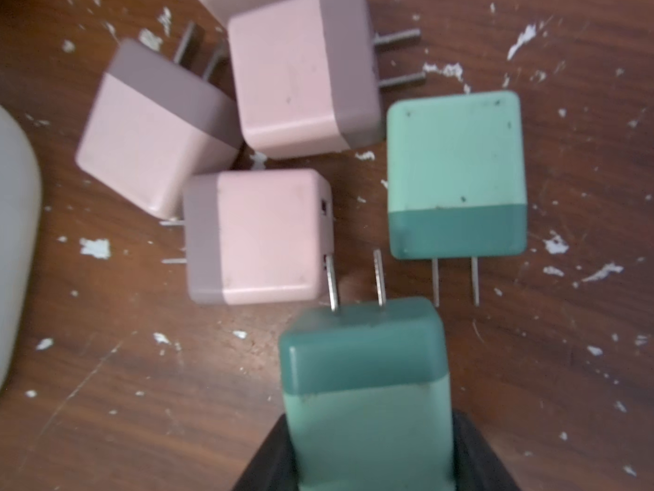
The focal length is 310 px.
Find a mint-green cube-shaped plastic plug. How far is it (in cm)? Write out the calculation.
Position in the image: (456, 137)
Edge pixels: (388, 178), (524, 172)
Size in the image = sqrt((524 - 388)^2 + (178 - 172)^2) = 136 px
True size: about 4.2 cm
Distance from the camera = focal length * true size / size in the image = 310 * 4.2 / 136 = 9.6 cm
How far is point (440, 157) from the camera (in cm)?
10.1
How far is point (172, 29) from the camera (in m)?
0.140
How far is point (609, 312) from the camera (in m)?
0.118
